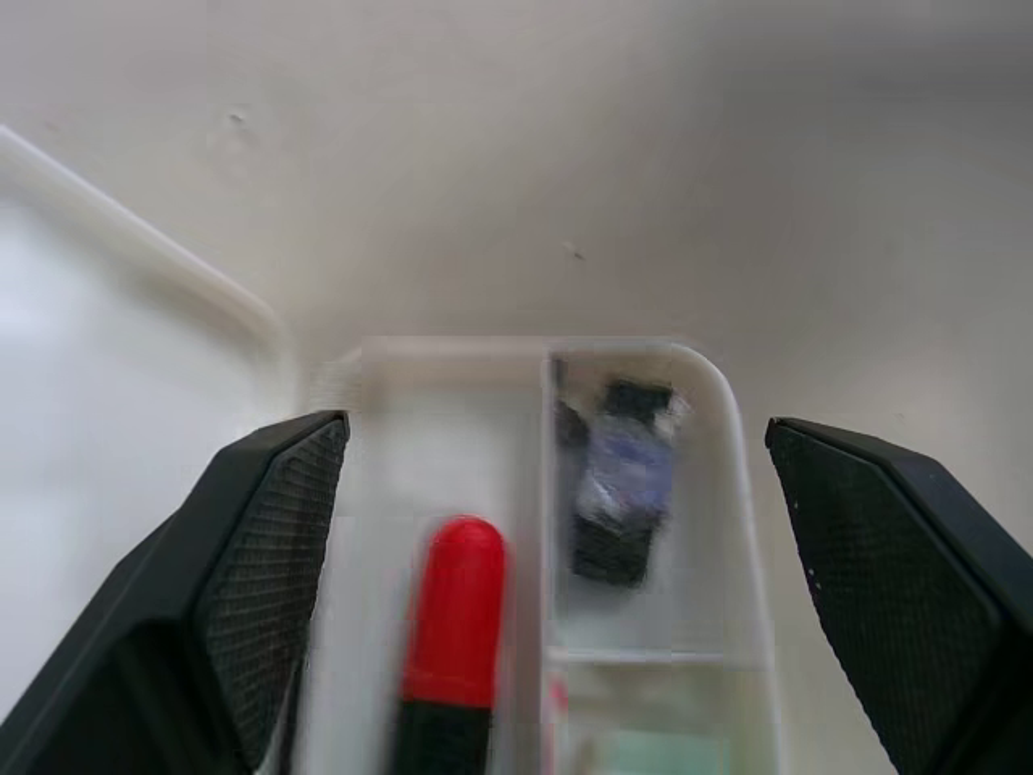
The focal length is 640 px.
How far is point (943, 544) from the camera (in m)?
0.06
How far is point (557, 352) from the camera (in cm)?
16.3
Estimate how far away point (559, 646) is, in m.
0.13
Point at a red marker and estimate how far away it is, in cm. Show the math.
Pixel: (452, 614)
Edges: (409, 642), (497, 652)
Size in the image = √((497 - 409)² + (652 - 642)²) = 89 px
Real size ≈ 1.9 cm
Distance = focal length · real size / size in the image = 640 · 1.9 / 89 = 13.7 cm
